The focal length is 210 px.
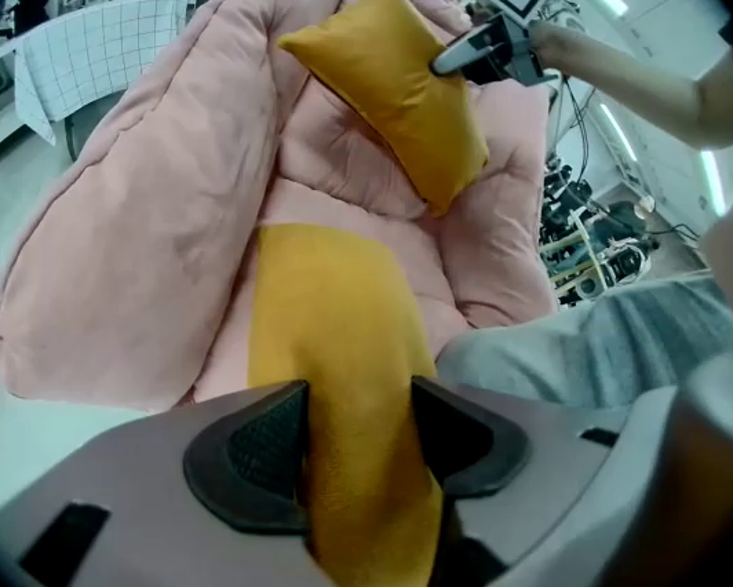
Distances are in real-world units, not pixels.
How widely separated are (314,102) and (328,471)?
1.450ft

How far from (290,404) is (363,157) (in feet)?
1.25

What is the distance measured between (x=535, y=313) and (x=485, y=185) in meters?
0.26

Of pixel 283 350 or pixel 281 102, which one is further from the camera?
pixel 281 102

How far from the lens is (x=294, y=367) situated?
9.8cm

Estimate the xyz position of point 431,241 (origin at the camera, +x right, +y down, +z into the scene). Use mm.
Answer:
(132, -104, 401)

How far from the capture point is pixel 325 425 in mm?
88

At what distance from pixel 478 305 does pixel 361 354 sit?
27.4 centimetres

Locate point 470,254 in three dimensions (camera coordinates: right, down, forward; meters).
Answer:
(0.181, -0.067, 0.336)

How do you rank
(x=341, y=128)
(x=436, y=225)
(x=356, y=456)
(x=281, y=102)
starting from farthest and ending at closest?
(x=436, y=225)
(x=341, y=128)
(x=281, y=102)
(x=356, y=456)

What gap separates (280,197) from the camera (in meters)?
0.29

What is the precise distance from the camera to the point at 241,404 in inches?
2.40

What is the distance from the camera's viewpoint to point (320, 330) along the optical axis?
0.10 m

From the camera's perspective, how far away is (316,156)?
0.31 m

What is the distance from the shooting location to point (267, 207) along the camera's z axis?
10.85 inches

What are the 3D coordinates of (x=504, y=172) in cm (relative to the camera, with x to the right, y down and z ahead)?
(27.6, -23.6, 33.0)

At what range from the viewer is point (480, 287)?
0.31 metres

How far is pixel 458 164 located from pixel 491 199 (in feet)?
0.36

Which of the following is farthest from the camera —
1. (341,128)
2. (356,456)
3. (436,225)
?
(436,225)

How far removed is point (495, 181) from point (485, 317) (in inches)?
10.64

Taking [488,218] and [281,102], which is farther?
[488,218]

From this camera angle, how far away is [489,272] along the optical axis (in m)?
0.30

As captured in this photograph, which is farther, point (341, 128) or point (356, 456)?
point (341, 128)
